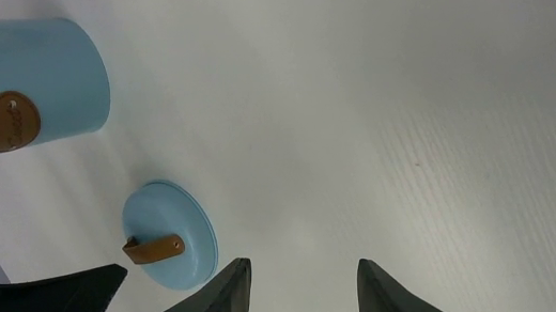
Query: Give the horizontal offset in the image from the fingertips to the brown strap at <169, 247>.
Result: Left by 120 millimetres
Query: Tell me how much farther the gripper must advance to line up with the round blue lid at <159, 209>.
Result: Approximately 161 millimetres
Query: By how much should the gripper move forward to bring its tips level with the brown strap at <169, 247>?
Result: Approximately 135 millimetres
